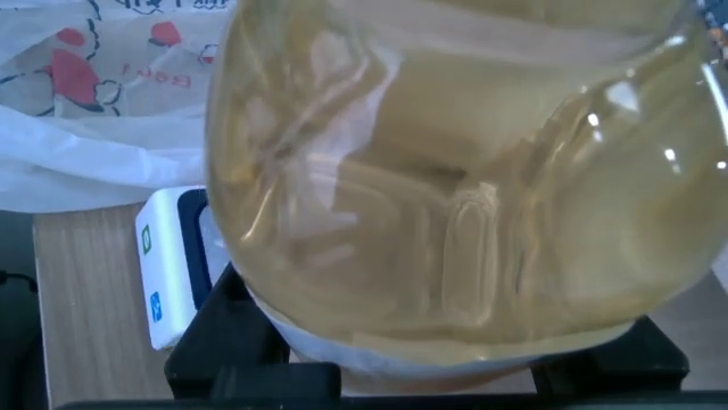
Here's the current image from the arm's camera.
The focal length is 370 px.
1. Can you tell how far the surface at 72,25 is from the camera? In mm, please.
290
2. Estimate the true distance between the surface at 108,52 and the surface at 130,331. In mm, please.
225
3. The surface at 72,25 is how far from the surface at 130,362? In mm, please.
260
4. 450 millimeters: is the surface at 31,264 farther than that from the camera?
Nope.
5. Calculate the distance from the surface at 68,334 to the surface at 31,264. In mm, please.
52
